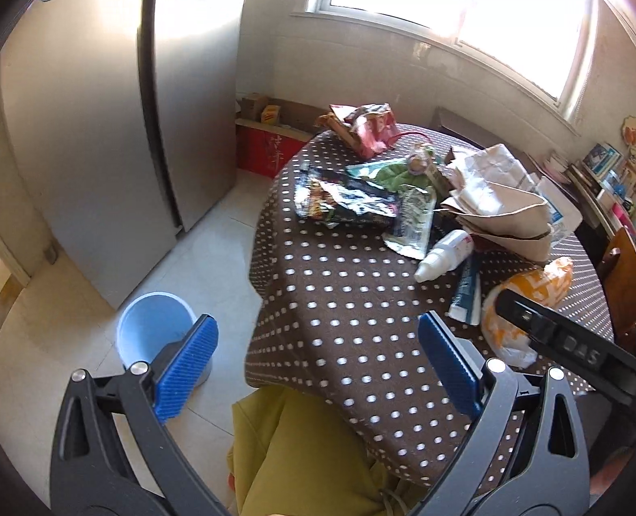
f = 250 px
> hey which is further back, the blue bin at (155, 327) or the brown dotted cloth at (341, 302)
Use a full sentence.
Looking at the blue bin at (155, 327) and the brown dotted cloth at (341, 302), the one further back is the blue bin.
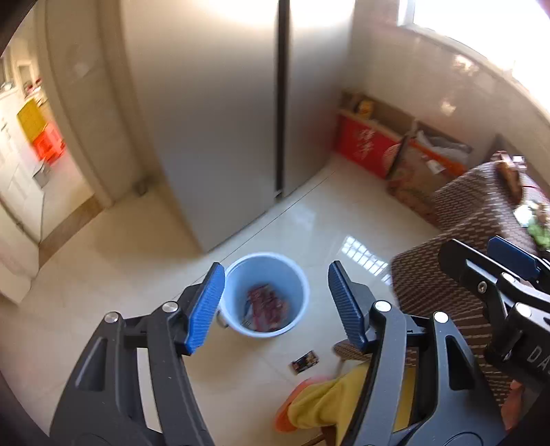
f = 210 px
> hey which is further back, the spot at (223, 180) or the tall steel fridge at (220, 113)
Use a full sentence.
Looking at the spot at (223, 180) and the tall steel fridge at (220, 113), the one further back is the spot at (223, 180).
